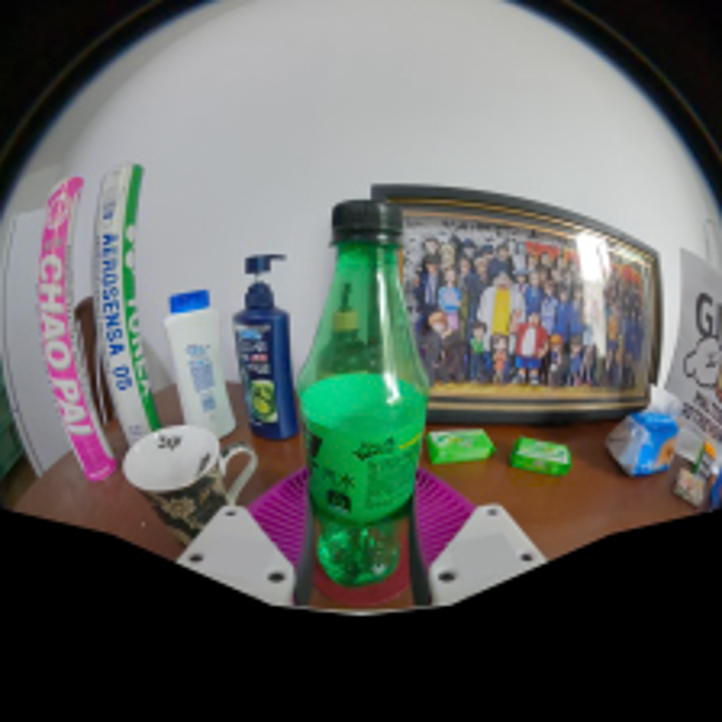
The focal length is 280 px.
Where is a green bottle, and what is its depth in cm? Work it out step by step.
Position in the image: (362, 388)
Edge pixels: (301, 393), (427, 393)
Apparent span = 427 - 301 = 126 px
Actual span ~ 4.8 cm
Distance = focal length * actual span / apparent span = 280 * 4.8 / 126 = 10.7 cm
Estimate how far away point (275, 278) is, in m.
0.482
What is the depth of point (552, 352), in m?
0.370
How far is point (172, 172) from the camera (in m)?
0.431
